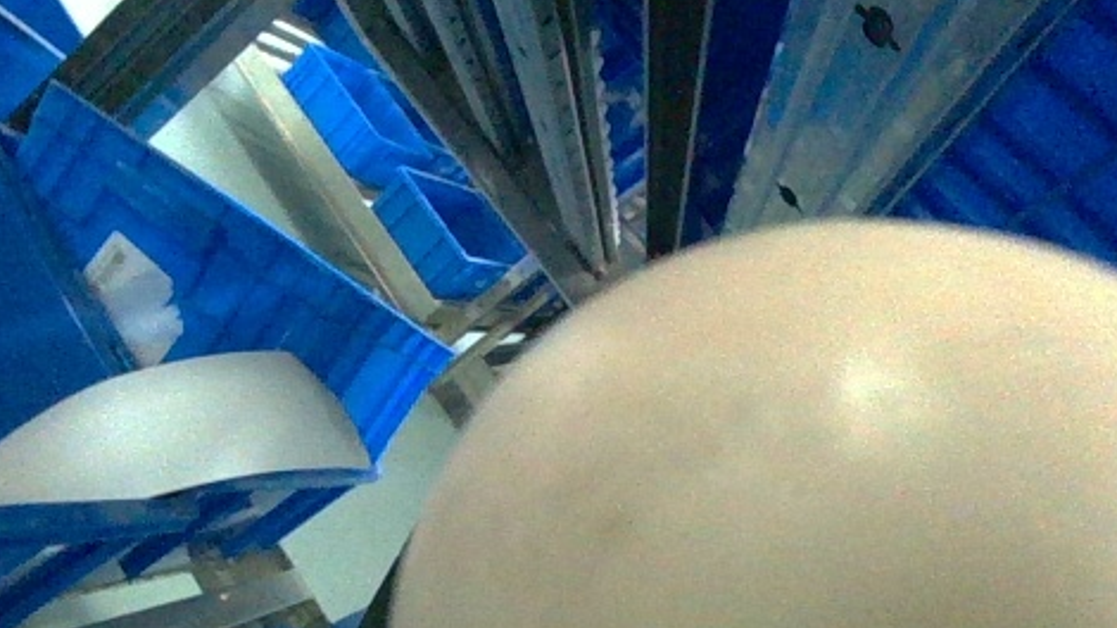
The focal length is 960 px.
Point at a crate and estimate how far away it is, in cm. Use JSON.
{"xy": [250, 286], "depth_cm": 74.7}
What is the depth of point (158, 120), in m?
0.88
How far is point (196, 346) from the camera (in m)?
0.75
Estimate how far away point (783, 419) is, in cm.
6.1
